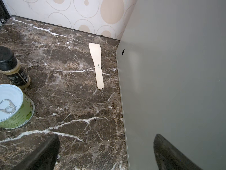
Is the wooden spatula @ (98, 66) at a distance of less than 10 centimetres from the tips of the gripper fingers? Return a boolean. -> False
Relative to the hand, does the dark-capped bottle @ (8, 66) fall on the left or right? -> Relative to the gripper, the dark-capped bottle @ (8, 66) is on the left.
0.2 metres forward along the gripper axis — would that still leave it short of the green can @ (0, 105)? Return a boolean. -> False
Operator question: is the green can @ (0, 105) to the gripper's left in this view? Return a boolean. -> True
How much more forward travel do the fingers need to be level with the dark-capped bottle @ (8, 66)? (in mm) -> The approach-axis offset between the TCP and the dark-capped bottle @ (8, 66) is 130 millimetres.
